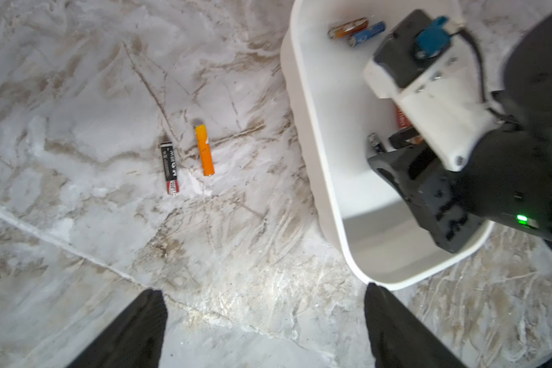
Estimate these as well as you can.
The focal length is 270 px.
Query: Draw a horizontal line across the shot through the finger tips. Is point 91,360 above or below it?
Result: below
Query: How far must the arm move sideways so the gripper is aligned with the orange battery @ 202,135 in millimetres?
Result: left: 55
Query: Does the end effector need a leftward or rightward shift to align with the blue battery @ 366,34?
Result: right
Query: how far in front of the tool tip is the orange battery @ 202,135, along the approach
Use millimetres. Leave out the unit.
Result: 153
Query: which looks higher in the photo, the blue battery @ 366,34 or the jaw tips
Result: the blue battery @ 366,34
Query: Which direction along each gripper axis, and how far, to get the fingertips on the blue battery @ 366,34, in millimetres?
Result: right: 105 / up: 62 / forward: 235
